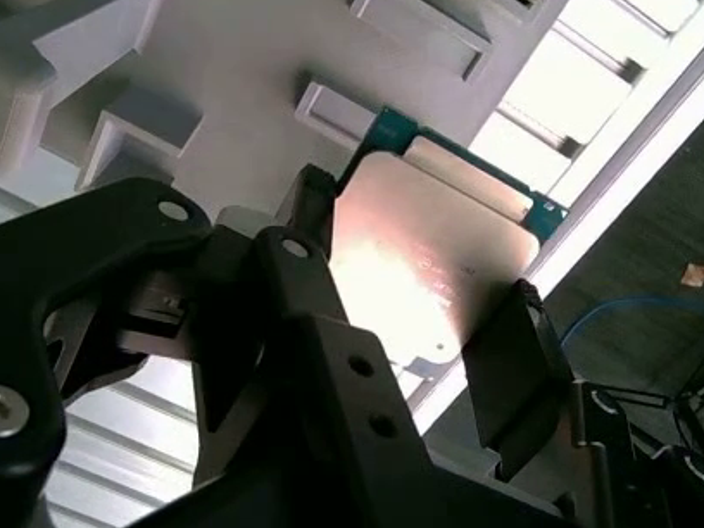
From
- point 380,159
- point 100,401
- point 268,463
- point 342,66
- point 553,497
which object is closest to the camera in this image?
point 268,463

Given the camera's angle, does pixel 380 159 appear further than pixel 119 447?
No

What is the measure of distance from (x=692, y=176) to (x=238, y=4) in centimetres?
112.8

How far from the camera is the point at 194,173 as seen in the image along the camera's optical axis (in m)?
0.314

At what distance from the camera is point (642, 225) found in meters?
1.251

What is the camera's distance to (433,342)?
157 millimetres

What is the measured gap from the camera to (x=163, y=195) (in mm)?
113

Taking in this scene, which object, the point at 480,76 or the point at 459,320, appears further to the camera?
the point at 480,76

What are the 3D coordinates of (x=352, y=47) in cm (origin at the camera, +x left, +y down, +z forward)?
(0.0, -8.8, 28.5)

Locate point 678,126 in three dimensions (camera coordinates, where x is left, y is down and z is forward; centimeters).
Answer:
(-14.6, -6.1, 30.7)

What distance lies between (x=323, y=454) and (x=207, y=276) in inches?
1.59

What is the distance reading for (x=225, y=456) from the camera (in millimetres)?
96

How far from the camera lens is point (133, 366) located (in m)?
0.107

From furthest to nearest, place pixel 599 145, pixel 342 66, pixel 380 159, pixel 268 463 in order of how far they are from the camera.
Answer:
pixel 599 145 > pixel 342 66 > pixel 380 159 > pixel 268 463

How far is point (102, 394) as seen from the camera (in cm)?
38.6

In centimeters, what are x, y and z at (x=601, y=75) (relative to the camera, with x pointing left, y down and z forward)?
(-10.7, -8.1, 29.7)

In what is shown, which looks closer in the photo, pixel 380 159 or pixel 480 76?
pixel 380 159

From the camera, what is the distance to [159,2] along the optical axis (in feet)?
0.910

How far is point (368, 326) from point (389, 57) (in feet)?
0.546

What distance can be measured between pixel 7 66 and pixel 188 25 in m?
0.138

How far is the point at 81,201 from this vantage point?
10.1 centimetres

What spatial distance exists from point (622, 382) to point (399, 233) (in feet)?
4.667

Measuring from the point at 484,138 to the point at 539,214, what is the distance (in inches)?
6.53
